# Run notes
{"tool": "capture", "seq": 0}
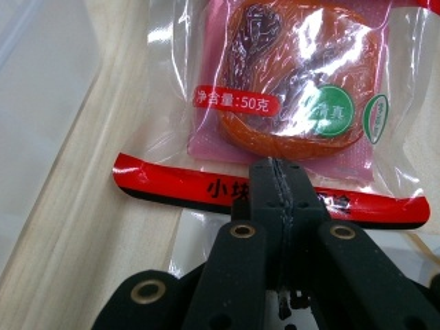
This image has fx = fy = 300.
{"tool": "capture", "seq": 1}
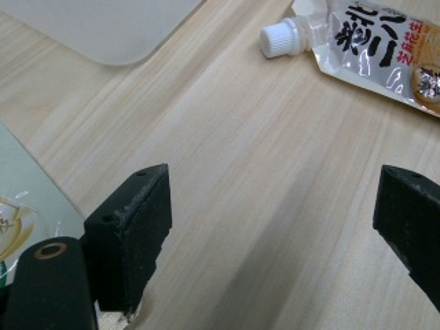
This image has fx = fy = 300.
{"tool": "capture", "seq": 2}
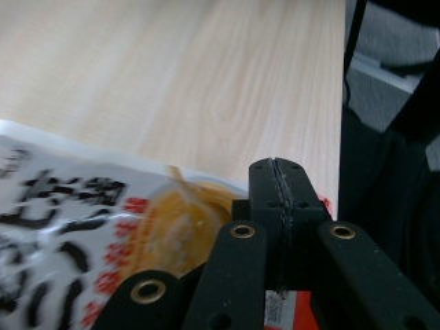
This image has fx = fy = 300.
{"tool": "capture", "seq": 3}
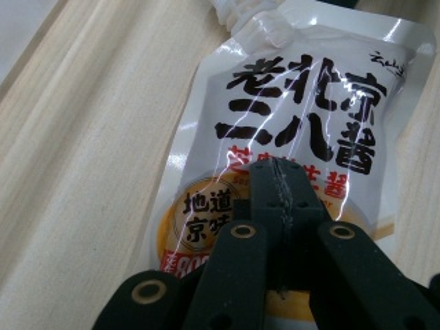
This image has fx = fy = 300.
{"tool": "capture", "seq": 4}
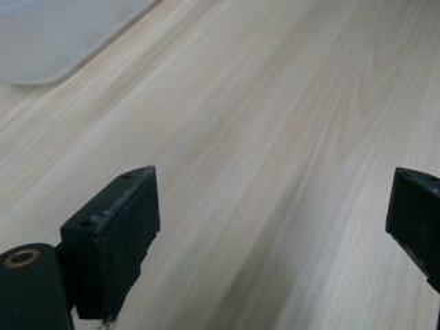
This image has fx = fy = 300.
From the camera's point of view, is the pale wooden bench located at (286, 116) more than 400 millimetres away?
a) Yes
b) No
b) No

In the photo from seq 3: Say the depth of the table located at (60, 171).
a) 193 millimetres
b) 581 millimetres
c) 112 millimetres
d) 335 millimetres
c) 112 millimetres

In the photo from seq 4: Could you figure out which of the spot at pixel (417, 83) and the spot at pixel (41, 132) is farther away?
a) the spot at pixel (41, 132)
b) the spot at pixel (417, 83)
b) the spot at pixel (417, 83)

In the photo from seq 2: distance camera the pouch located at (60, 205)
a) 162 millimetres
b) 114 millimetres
b) 114 millimetres

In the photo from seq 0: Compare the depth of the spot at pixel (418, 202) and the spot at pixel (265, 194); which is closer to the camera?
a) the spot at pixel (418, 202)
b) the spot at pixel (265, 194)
b) the spot at pixel (265, 194)

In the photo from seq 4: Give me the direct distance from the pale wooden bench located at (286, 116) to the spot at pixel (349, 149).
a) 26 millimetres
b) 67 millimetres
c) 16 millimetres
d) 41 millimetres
d) 41 millimetres

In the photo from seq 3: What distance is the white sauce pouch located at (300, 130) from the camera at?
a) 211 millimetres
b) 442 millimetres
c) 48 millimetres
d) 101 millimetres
d) 101 millimetres

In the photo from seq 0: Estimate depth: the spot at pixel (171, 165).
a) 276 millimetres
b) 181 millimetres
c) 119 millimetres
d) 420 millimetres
c) 119 millimetres

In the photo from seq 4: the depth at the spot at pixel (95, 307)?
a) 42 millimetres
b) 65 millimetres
b) 65 millimetres

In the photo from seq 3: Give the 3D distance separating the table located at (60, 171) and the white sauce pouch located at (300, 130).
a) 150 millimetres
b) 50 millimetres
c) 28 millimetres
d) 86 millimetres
d) 86 millimetres

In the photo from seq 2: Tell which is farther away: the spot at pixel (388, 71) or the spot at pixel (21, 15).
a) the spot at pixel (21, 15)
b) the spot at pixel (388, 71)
b) the spot at pixel (388, 71)

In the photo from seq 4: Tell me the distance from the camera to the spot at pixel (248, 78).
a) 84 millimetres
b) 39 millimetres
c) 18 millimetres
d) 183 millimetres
d) 183 millimetres

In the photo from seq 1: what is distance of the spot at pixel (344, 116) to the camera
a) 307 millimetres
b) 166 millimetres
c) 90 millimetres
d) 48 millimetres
b) 166 millimetres

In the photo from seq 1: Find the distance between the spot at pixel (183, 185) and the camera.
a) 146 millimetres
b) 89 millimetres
a) 146 millimetres

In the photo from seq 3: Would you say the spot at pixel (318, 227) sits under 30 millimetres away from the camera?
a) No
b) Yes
a) No

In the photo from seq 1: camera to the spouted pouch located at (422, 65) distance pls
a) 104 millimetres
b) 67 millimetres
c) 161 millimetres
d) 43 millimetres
c) 161 millimetres

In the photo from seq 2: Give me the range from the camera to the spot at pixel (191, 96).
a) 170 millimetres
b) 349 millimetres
a) 170 millimetres

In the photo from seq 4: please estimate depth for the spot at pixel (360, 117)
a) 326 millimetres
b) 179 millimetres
b) 179 millimetres

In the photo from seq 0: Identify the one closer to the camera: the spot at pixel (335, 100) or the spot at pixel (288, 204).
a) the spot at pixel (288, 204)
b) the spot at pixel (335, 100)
a) the spot at pixel (288, 204)

